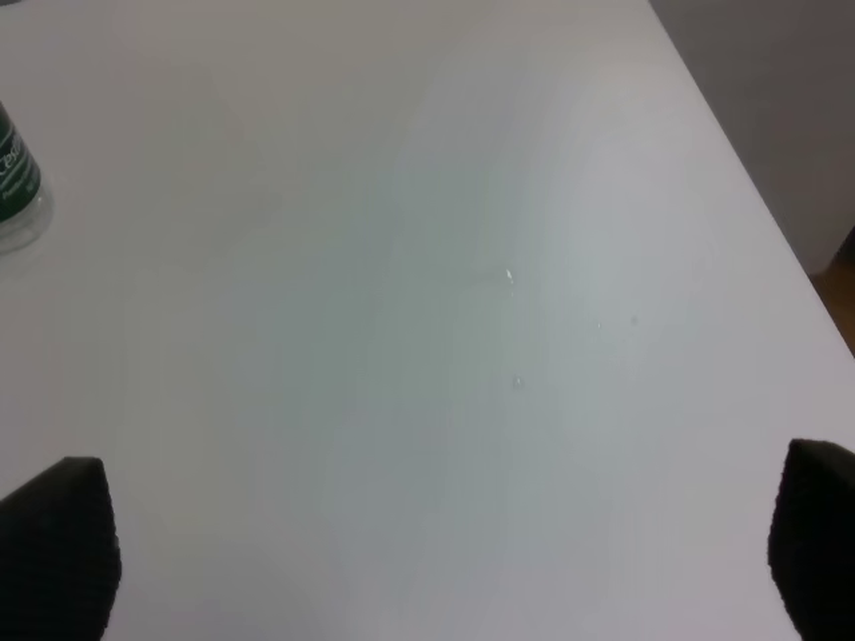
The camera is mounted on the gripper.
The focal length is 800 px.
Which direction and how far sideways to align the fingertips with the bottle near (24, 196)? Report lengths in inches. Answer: 8.8 left
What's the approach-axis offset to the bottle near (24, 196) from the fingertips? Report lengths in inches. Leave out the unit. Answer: 13.5
